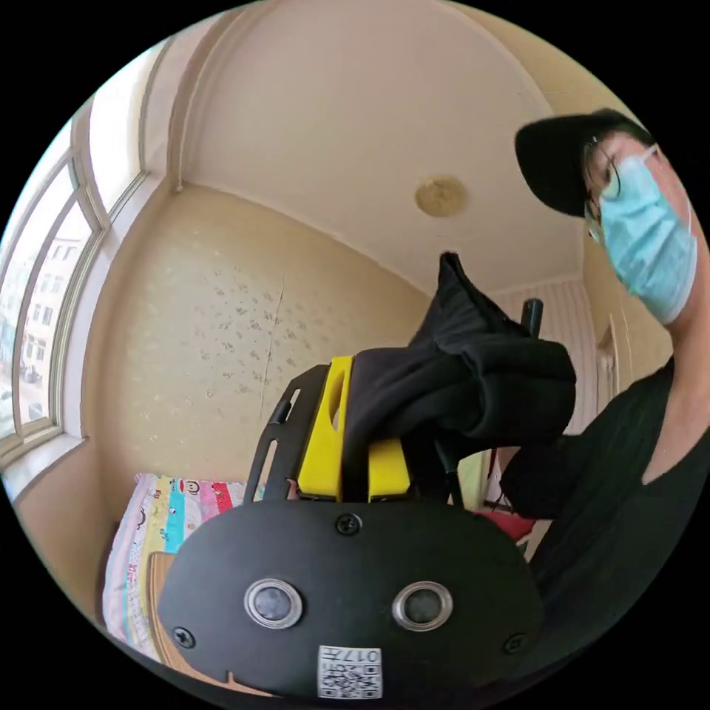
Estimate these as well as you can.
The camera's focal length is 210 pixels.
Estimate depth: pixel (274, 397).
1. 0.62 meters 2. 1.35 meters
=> 2
